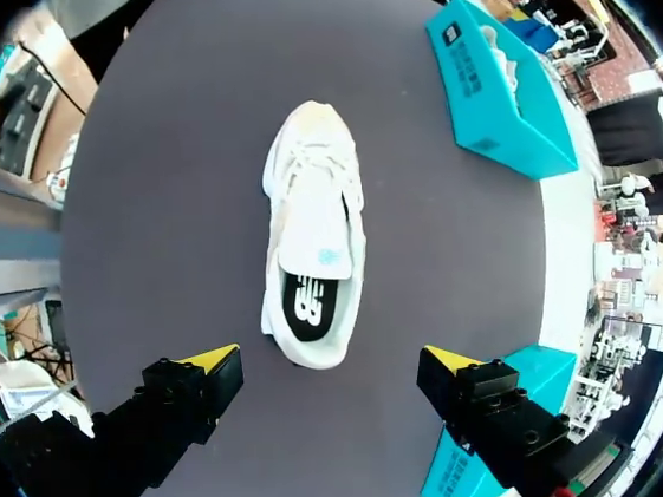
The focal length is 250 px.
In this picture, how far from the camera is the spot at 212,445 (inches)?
9.8 in
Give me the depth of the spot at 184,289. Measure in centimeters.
26.0 cm
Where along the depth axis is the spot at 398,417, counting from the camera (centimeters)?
32.7 cm
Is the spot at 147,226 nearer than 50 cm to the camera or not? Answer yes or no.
yes
